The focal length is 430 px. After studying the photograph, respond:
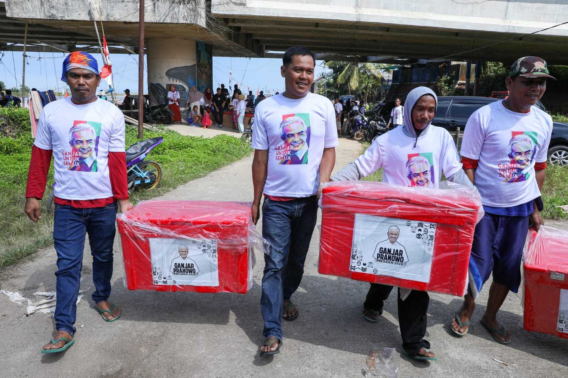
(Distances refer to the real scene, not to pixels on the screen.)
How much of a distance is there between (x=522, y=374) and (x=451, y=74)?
1103 inches

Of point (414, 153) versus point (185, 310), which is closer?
point (414, 153)

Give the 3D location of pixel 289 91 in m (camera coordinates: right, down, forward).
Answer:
(0.04, -0.65, 2.87)

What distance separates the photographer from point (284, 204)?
2.94m

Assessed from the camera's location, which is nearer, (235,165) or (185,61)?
(235,165)

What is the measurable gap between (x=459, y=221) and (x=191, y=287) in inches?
71.1

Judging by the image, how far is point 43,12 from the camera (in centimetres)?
1397

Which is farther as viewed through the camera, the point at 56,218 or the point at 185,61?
the point at 185,61

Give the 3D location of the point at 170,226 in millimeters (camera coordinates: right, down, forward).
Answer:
(-762, 253, 2898)

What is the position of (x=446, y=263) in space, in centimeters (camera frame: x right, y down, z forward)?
(96, 44, 258)

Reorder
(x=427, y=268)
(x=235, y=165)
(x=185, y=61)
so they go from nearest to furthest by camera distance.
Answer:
(x=427, y=268) → (x=235, y=165) → (x=185, y=61)

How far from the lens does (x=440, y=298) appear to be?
12.4ft

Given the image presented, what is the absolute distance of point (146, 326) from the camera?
10.5 feet

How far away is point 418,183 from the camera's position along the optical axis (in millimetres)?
2873

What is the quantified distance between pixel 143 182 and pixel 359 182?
5.05 meters

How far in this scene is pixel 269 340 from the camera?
2.78 m

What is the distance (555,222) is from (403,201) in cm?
463

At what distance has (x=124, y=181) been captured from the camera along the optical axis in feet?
10.1

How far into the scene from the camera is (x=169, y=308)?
3.47 metres

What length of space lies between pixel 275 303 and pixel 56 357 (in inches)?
57.3

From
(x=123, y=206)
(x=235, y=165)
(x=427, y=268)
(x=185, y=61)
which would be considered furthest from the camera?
(x=185, y=61)

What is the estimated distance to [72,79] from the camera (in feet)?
9.29

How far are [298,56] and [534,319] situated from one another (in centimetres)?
234
